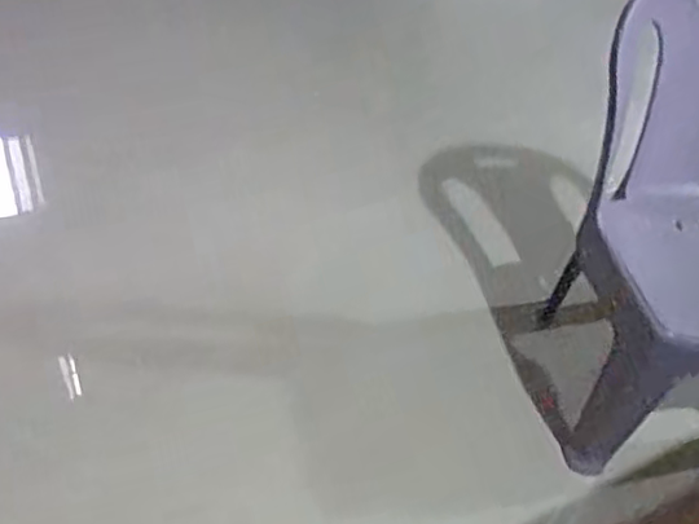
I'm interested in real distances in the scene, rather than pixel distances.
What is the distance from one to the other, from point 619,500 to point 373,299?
510mm

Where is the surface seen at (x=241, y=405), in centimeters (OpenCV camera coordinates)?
(-17.6, 23.2, 129.3)

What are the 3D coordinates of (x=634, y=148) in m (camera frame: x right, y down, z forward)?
(0.445, -0.178, 1.236)

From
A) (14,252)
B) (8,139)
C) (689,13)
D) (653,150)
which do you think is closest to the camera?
(689,13)

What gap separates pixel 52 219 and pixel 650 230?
1492 mm

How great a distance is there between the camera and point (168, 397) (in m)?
1.292

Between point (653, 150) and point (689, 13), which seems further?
point (653, 150)

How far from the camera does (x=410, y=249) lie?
1.479 metres

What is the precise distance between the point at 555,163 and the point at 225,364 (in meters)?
0.965

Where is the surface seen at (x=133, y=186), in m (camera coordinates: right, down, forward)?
(-0.563, -0.197, 2.052)

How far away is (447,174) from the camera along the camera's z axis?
1.758 metres

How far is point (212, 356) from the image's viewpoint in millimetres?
1300

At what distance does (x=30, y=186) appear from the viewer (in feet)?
6.554

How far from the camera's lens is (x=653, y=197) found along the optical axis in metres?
1.276

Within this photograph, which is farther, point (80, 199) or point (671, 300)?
point (80, 199)

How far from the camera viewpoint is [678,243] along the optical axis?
4.239 ft

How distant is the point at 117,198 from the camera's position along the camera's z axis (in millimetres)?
2083

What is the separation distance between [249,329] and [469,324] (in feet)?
1.280

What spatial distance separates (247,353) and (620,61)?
2.368 feet

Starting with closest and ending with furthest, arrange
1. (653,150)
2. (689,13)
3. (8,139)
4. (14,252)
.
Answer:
1. (689,13)
2. (653,150)
3. (8,139)
4. (14,252)

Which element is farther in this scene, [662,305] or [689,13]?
[662,305]

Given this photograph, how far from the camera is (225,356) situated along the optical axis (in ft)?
4.270

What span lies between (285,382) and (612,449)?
517mm
